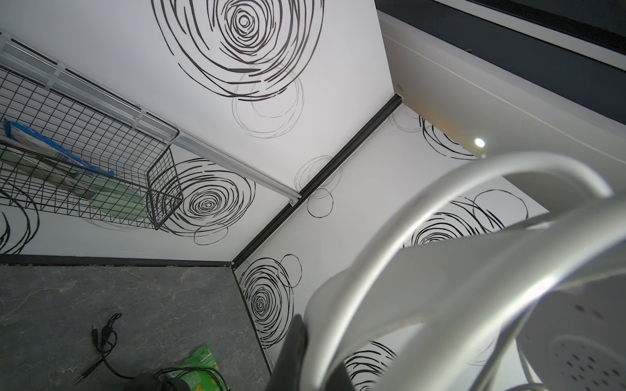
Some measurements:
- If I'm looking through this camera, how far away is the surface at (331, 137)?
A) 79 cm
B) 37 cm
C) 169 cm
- A
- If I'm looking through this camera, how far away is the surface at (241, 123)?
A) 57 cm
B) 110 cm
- A
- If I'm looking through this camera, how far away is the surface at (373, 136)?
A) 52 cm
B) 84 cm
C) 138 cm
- B
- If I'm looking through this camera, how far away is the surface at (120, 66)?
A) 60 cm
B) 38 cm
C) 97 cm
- B
